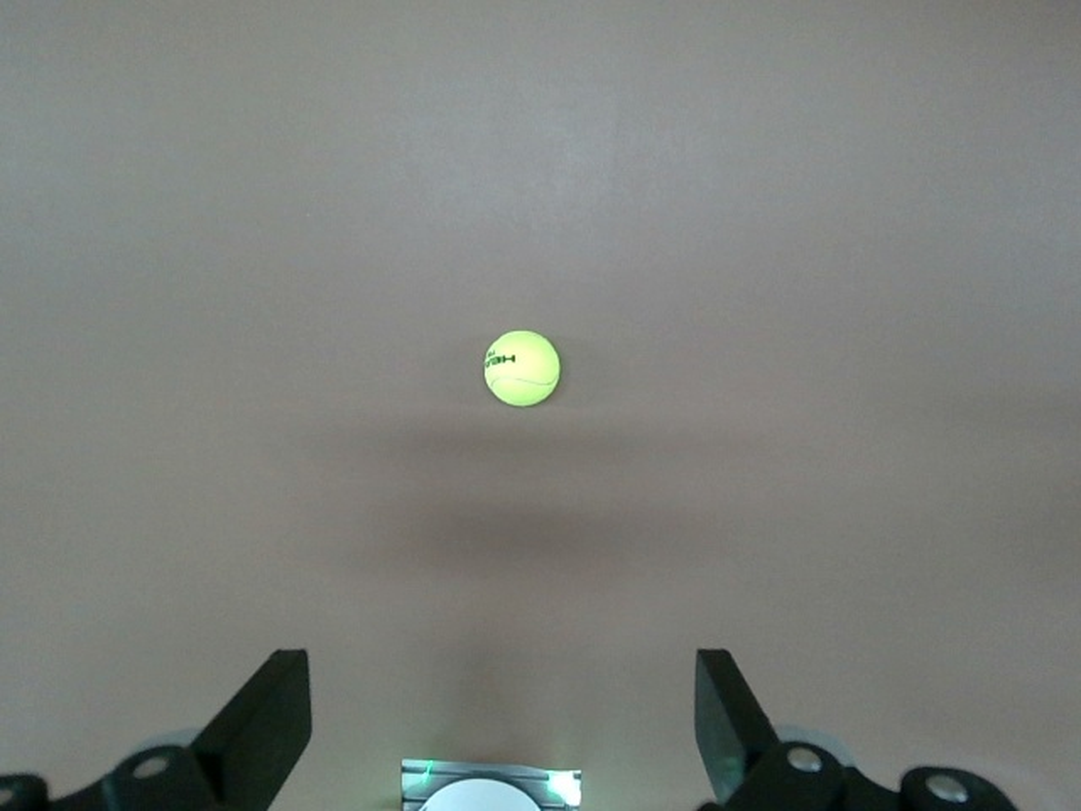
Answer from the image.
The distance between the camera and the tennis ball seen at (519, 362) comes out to 55 cm.
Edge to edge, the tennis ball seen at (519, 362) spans 6 cm.
